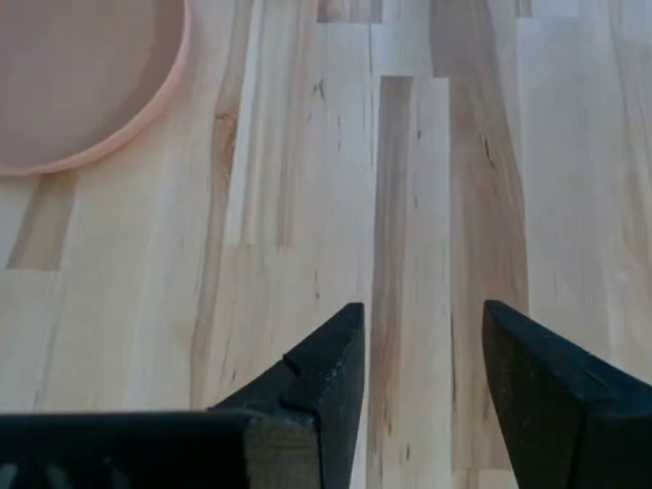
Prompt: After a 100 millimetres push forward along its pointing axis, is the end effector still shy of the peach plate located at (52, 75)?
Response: Yes

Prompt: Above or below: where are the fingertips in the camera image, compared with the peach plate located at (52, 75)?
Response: Below

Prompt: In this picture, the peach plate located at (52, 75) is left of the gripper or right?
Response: left

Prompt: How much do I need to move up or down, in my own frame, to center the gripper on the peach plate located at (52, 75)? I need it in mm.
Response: 59 up

